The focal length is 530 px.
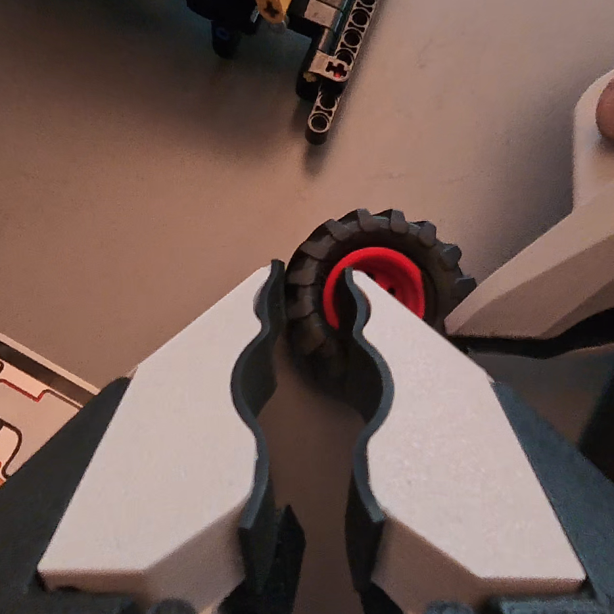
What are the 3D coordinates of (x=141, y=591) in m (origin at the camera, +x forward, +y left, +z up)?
(0.061, 0.020, -0.034)

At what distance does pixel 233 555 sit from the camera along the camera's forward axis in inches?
2.69

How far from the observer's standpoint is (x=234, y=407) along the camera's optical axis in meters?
0.087

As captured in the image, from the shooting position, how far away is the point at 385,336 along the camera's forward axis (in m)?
0.105

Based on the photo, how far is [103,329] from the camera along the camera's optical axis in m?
0.164

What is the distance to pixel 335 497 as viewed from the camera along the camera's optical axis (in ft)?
0.508

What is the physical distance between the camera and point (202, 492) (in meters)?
0.073

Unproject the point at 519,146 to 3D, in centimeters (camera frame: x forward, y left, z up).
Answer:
(18.6, -7.4, 5.5)

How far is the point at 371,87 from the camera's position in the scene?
18.9 centimetres

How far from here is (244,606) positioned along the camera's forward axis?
0.474 feet

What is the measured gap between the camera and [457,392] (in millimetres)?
90

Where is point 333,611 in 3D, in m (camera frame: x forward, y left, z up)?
(0.147, -0.008, -0.087)
